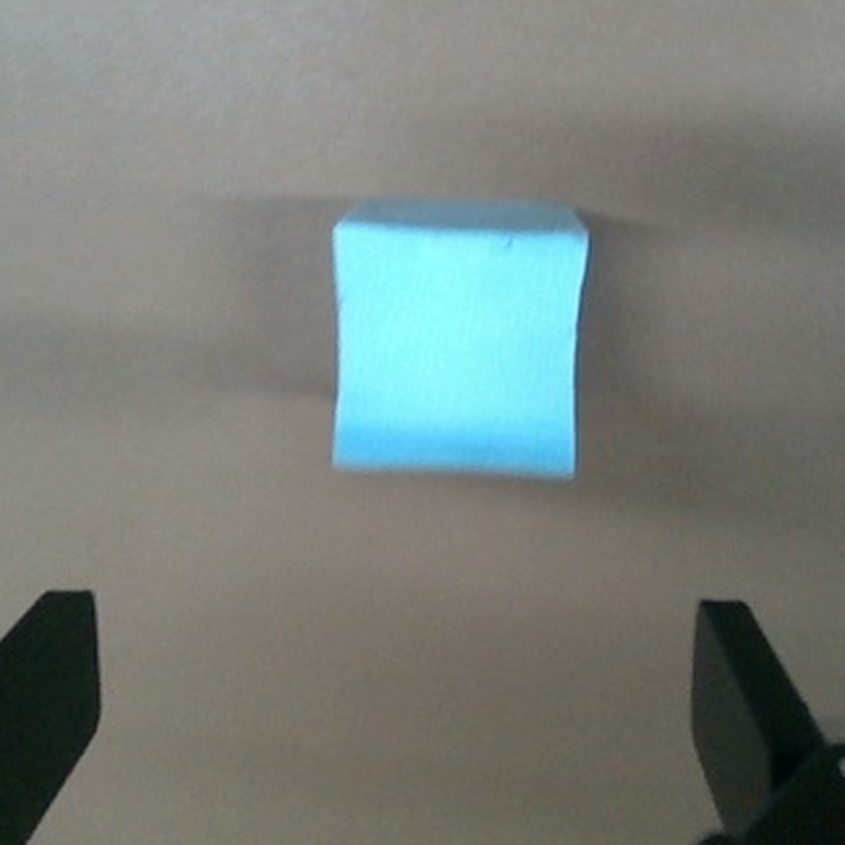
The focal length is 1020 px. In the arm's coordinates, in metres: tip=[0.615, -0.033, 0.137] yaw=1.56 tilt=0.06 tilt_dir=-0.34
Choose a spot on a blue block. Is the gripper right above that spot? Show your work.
Blue block: pixel (456, 291)
Spot straight below the gripper: (435, 416)
Offset right in the picture ≈ 0.009 m
Offset up in the picture ≈ 0.048 m
Picture right, in the arm's axes = (cos(yaw), sin(yaw)) = (cos(1.56), sin(1.56)) = (0.011, 1.000)
Picture up, in the arm's axes = (-sin(yaw), cos(yaw)) = (-1.000, 0.011)
Move = offset right · picture right + offset up · picture up = 0.009 · (0.011, 1.000) + 0.048 · (-1.000, 0.011) = (-0.048, 0.010) m
Goal = tip + move = (0.615, -0.033) + (-0.048, 0.010) = (0.567, -0.023) m
Length of the move = √((-0.048)² + 0.010²) = 0.049 m
Lined up (within 0.02 m)? 0.049 ≥ 0.02, so no
